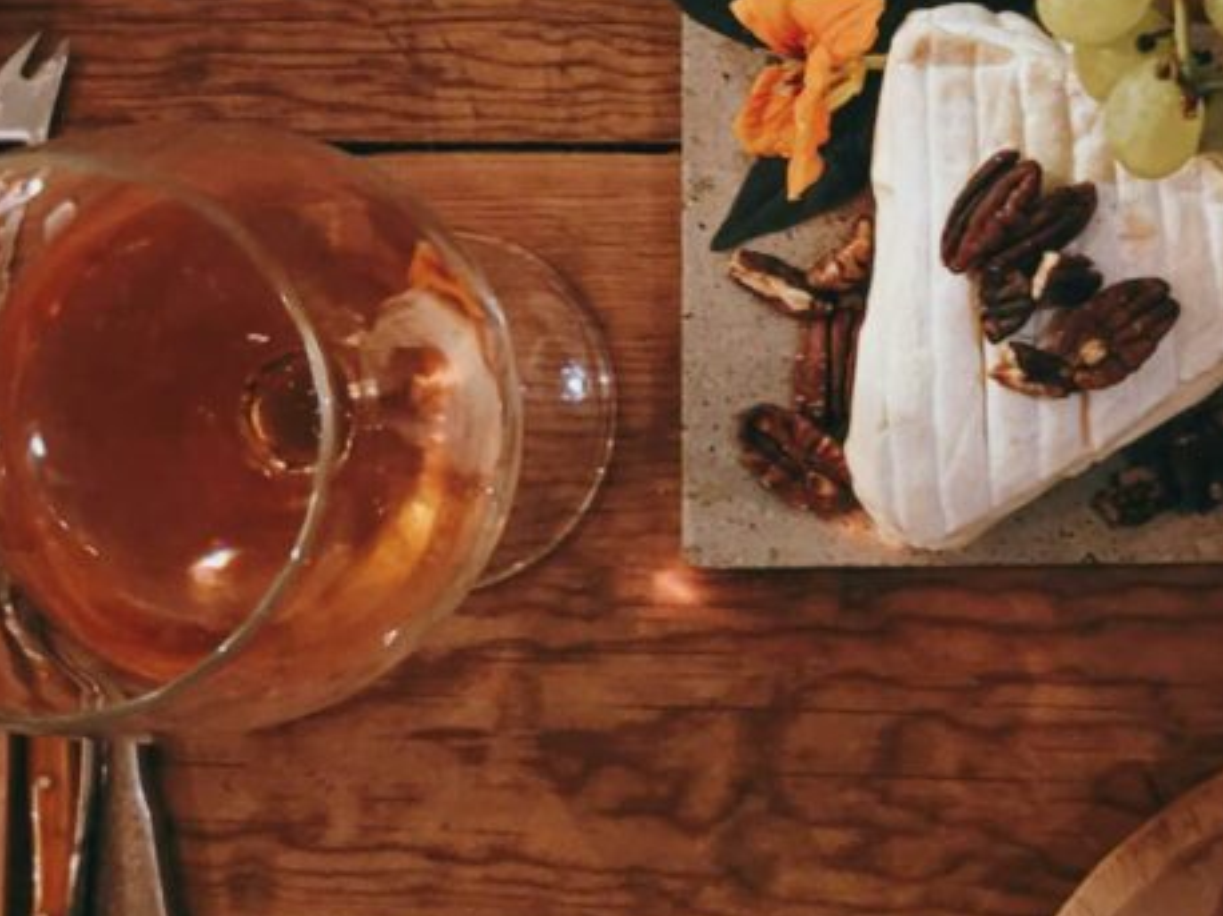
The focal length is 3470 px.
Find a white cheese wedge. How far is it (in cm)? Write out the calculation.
Pixel: (930, 313)
Edge pixels: (930, 543), (1093, 100)
Span in pixels = √((1093 - 930)² + (543 - 100)²) = 472 px
Real span ≈ 9.2 cm
Distance = focal length · real span / span in pixels = 3470 · 9.2 / 472 = 67.6 cm
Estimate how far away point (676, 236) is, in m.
0.709
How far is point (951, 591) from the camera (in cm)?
70.2
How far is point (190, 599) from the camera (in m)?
0.596
